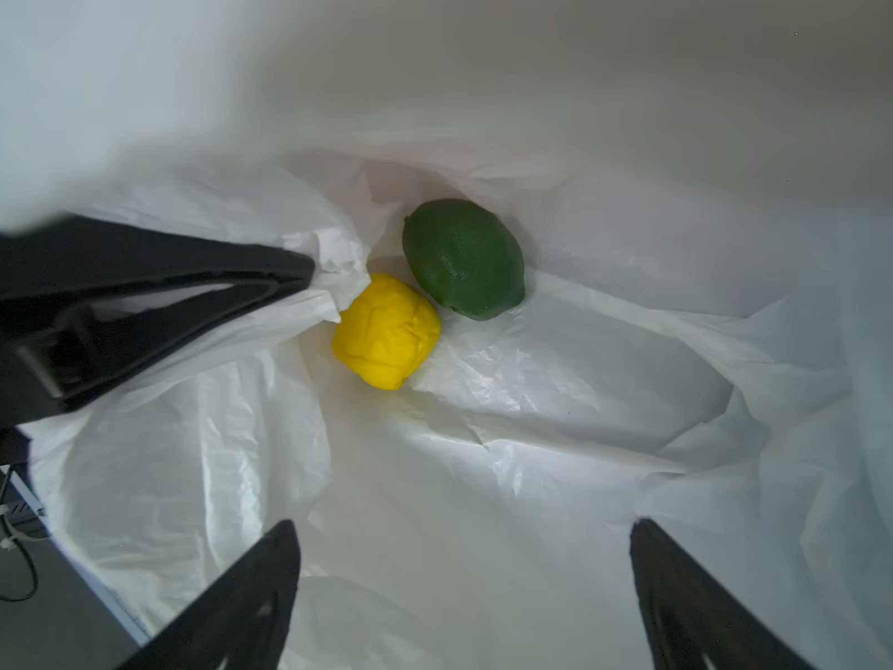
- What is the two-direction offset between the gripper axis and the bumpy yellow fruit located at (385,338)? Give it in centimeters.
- It's 5.3 cm to the left and 2.3 cm down in the gripper's frame.
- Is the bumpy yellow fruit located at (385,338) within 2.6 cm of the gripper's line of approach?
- no
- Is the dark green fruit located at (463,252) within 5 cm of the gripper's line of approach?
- yes
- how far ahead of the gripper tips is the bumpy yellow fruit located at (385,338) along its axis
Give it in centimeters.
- The bumpy yellow fruit located at (385,338): 14.7 cm.
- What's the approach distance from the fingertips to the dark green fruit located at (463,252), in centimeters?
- 15.7 cm ahead.
